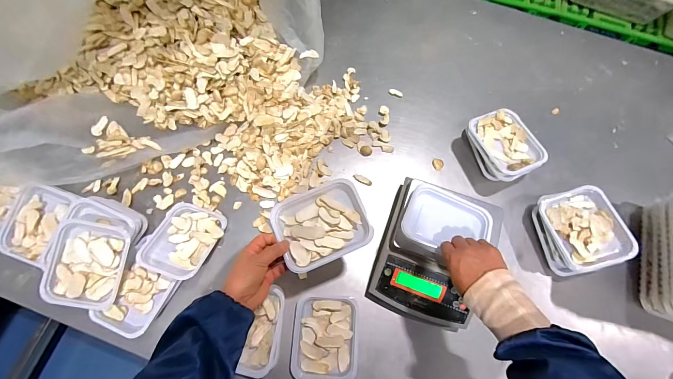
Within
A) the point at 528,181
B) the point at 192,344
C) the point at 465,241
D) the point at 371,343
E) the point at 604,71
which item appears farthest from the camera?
the point at 604,71

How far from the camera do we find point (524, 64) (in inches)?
30.86

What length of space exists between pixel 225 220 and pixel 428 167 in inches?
17.92

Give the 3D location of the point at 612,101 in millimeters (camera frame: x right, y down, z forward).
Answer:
(681, -217, 751)

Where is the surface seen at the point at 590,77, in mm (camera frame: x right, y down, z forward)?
(642, -284, 770)

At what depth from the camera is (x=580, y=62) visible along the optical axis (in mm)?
781

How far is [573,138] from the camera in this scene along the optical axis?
2.385ft

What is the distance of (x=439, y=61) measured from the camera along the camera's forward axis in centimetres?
77.1

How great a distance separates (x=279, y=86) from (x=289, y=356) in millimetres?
546

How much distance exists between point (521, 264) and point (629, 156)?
15.39 inches

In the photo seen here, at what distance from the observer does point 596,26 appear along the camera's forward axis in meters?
1.679

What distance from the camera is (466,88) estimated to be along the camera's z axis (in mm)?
765

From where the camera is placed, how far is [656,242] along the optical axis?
60.8 cm

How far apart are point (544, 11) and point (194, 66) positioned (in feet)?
6.580

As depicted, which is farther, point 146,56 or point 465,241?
point 146,56

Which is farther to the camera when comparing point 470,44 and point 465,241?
point 470,44

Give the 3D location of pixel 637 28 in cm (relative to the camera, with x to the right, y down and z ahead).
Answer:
(166.9, -89.3, 168.8)

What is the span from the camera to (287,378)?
0.547 m

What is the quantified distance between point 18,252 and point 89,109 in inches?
11.78

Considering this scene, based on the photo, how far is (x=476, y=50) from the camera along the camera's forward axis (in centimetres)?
79.2

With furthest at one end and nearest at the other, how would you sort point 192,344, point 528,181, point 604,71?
point 604,71
point 528,181
point 192,344

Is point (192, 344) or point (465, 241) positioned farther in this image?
point (465, 241)

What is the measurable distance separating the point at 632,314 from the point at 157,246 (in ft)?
3.103
